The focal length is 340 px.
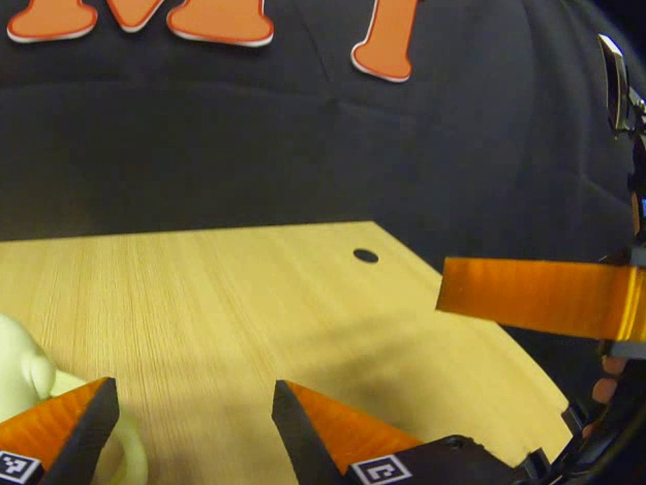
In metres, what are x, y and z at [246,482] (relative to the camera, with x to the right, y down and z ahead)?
(-0.044, 0.261, 0.236)

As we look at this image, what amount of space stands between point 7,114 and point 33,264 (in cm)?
30.1

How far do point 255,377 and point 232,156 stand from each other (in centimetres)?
39.6

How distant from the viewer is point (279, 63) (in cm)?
44.7

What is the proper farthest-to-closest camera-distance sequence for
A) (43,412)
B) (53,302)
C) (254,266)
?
(254,266), (53,302), (43,412)

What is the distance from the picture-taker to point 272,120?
0.515 meters

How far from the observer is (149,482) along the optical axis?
0.201 metres

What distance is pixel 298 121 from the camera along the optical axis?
544 millimetres

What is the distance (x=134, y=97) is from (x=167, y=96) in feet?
0.165

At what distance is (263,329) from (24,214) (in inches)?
18.17

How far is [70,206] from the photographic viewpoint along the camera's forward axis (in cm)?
43.2

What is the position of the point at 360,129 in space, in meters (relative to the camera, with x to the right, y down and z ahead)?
(0.088, -0.248, 0.629)

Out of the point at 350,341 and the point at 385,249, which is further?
the point at 385,249

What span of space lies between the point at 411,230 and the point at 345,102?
0.495 m

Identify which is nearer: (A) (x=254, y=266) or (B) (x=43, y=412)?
(B) (x=43, y=412)

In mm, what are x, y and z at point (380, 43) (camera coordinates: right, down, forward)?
(146, -400, 508)

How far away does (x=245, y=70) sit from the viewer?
0.434 m

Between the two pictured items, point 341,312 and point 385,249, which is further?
point 385,249

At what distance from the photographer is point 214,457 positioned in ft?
0.830

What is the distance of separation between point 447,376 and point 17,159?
74.7 cm

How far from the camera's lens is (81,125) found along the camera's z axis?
1.175ft

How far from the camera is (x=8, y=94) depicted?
25.6 cm

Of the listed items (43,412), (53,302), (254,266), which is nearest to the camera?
(43,412)
